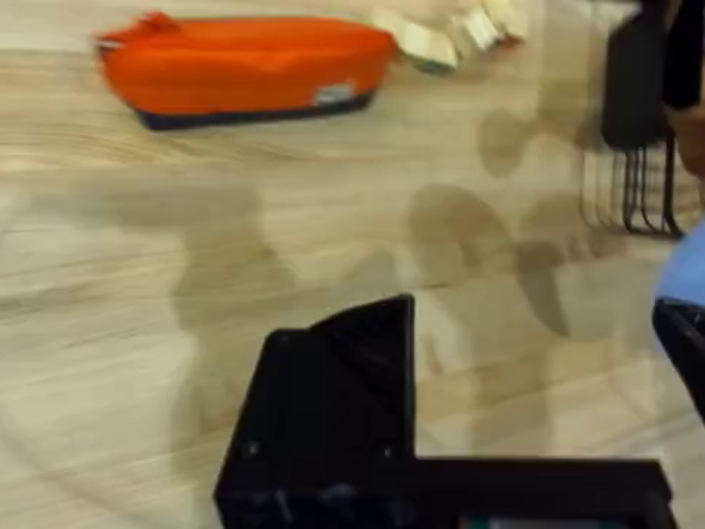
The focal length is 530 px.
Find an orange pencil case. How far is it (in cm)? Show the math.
Position in the image: (200, 72)
Opposite edges: (105, 71), (385, 71)
Size in the image = 385 − 105 = 280 px
True size ≈ 21.8 cm
Distance from the camera = focal length × true size / size in the image = 530 × 21.8 / 280 = 41.3 cm
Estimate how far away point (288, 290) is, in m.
0.493
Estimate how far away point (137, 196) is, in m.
0.441
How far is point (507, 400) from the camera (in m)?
0.599
